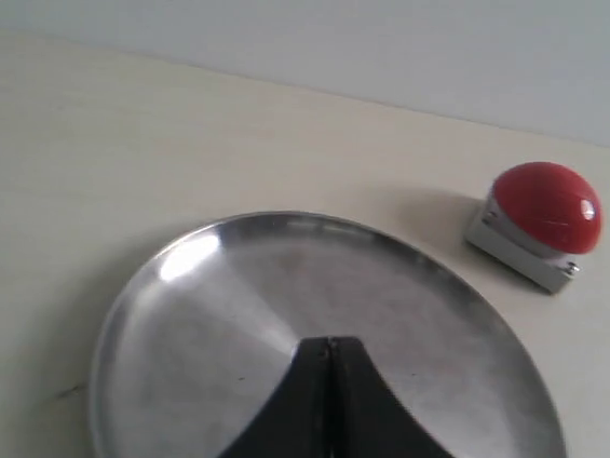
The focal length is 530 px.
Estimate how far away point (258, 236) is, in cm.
35.2
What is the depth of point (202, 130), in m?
0.449
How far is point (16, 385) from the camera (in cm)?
25.0
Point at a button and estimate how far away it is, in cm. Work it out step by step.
Position in the image: (547, 206)
Edge pixels: (491, 188), (591, 250)
Size in pixels = √((591 − 491)² + (250 − 188)²) = 118 px
True size ≈ 8.6 cm
Distance = focal length × true size ÷ size in pixels = 530 × 8.6 ÷ 118 = 38.6 cm
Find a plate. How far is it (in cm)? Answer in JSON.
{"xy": [198, 325], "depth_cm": 30.2}
